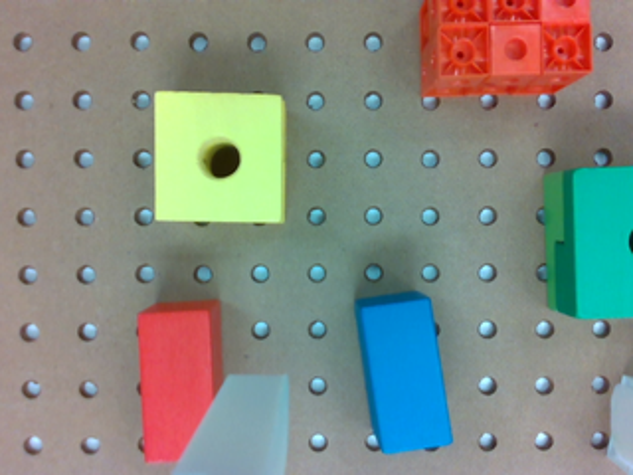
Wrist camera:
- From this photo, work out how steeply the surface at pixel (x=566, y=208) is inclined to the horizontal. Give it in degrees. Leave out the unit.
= 88
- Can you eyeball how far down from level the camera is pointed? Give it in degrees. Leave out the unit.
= 88
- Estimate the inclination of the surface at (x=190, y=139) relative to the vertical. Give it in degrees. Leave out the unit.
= 89
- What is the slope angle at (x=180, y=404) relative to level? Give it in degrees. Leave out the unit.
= 2
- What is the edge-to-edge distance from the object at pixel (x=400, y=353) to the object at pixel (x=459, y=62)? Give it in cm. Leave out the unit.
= 8.2
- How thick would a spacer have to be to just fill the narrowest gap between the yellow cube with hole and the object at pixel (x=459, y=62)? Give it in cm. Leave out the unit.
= 5.9
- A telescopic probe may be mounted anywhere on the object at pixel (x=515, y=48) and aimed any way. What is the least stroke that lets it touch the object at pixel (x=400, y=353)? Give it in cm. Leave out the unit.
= 8.8
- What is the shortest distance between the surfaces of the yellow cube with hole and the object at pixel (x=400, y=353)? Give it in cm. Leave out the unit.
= 4.5
